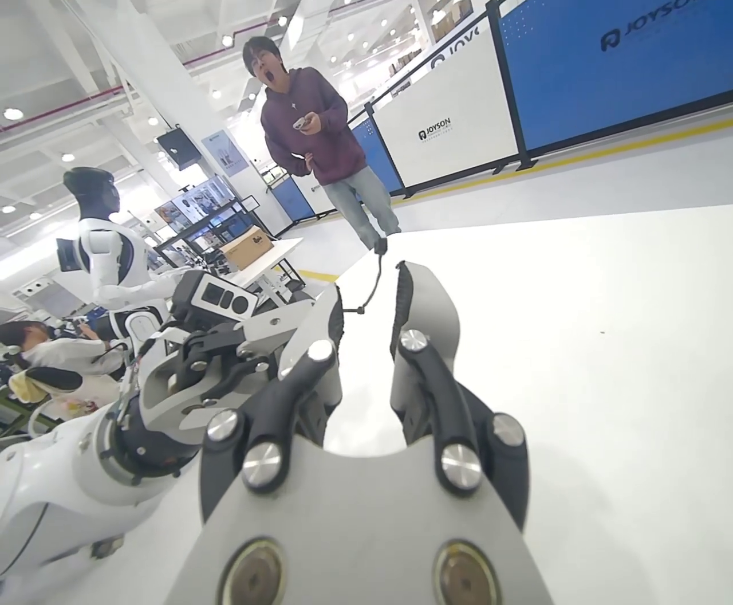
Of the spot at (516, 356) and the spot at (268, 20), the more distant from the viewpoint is the spot at (268, 20).
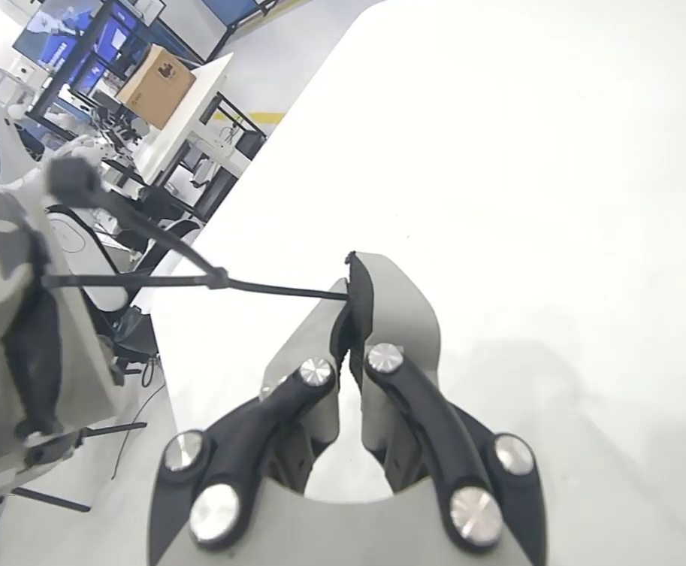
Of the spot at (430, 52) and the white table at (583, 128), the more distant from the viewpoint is the spot at (430, 52).
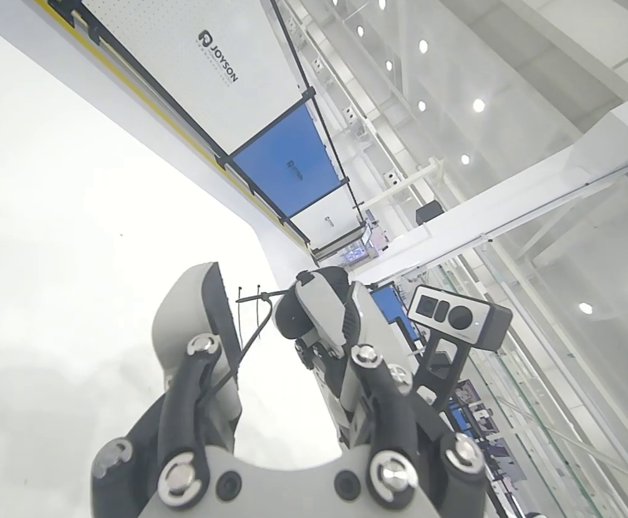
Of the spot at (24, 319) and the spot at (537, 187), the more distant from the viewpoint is the spot at (537, 187).
